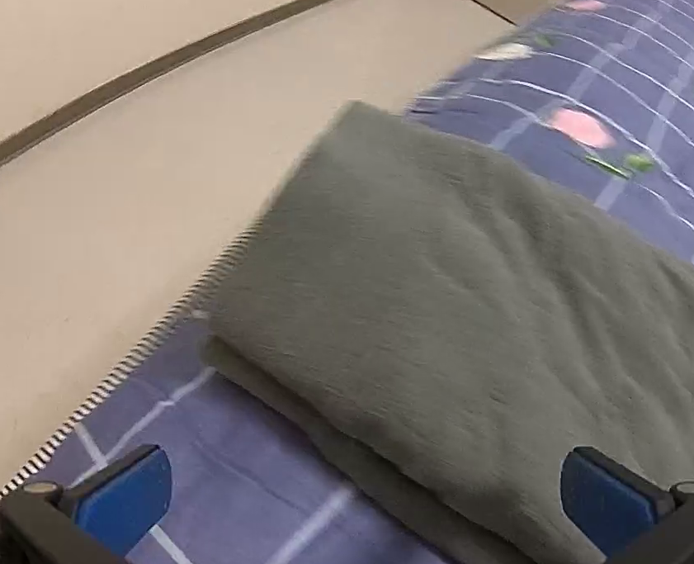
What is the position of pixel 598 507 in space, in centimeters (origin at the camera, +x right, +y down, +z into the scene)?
(5.2, 4.6, 11.3)

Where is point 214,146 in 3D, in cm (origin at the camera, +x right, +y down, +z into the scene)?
(-22.6, -23.2, 101.8)

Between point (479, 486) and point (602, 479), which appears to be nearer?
point (602, 479)

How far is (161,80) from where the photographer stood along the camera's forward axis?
3.549ft

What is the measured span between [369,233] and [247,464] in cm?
8.5

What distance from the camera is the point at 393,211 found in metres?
0.212

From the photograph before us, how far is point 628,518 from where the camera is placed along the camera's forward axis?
10.1cm

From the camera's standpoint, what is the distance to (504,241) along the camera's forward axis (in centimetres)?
22.4

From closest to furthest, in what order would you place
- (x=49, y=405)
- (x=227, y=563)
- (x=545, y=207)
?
(x=227, y=563) → (x=545, y=207) → (x=49, y=405)

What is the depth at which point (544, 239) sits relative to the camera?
8.96 inches

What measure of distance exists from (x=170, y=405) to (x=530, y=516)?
0.382ft

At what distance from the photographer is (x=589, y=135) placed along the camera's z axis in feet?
1.179

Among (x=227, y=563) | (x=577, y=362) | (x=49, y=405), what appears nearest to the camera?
(x=227, y=563)

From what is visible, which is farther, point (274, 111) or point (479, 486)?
point (274, 111)

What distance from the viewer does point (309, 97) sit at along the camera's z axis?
1173 mm

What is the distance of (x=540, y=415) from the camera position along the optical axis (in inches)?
7.36

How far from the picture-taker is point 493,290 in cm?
20.8

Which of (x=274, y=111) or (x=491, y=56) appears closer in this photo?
(x=491, y=56)

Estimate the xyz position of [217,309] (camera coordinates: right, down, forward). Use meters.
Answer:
(-0.040, 0.008, 0.188)

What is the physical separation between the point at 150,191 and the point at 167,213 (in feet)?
0.170

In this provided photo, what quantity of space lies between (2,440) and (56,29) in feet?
1.992

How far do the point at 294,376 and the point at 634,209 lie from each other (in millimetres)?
236

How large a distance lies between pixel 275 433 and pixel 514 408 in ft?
0.247
